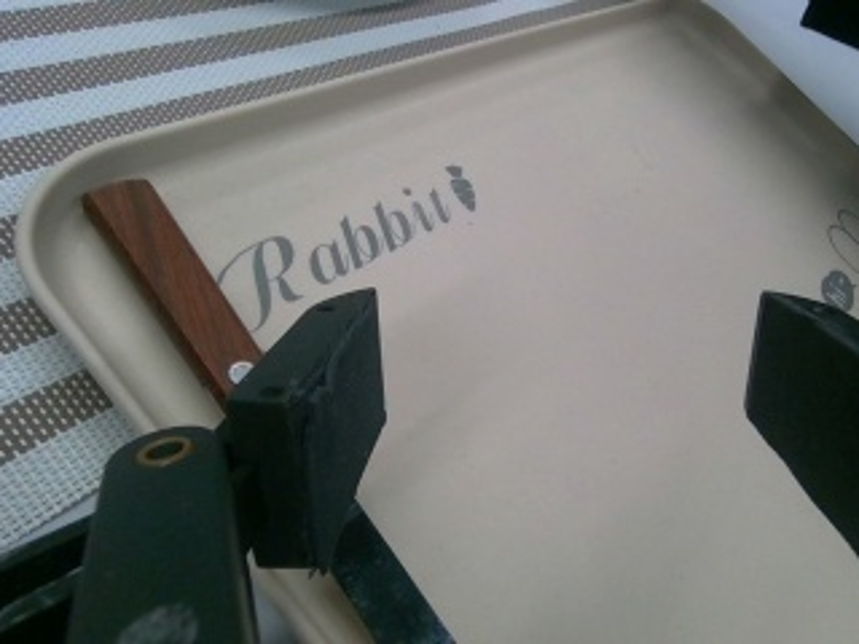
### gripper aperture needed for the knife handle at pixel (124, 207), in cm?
1.4 centimetres

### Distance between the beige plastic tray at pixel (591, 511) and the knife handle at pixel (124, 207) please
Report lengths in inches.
5.7 inches

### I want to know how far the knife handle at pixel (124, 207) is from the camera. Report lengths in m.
0.142 metres

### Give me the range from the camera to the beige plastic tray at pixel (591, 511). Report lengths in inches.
6.5 inches

